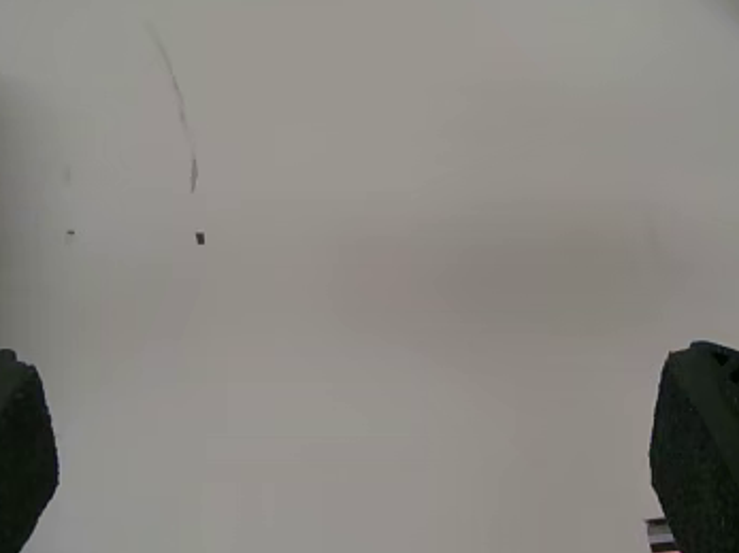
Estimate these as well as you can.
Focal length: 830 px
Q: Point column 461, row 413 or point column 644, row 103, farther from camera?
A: Point column 644, row 103.
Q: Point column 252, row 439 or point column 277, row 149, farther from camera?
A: Point column 277, row 149.
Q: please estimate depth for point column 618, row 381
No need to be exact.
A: 387 mm.
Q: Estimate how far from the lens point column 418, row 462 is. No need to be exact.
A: 359 mm.
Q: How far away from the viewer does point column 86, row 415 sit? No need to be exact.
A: 354 mm.
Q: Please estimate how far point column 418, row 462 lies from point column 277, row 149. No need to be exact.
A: 171 mm.
